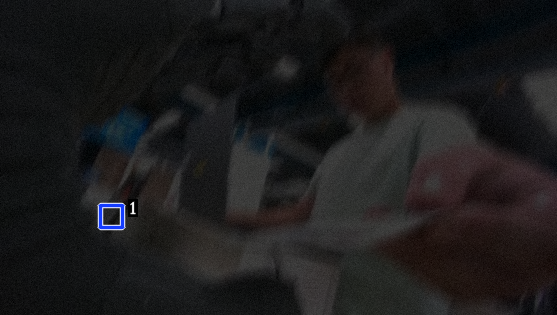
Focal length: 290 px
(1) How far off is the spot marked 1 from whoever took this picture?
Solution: 87.1 centimetres
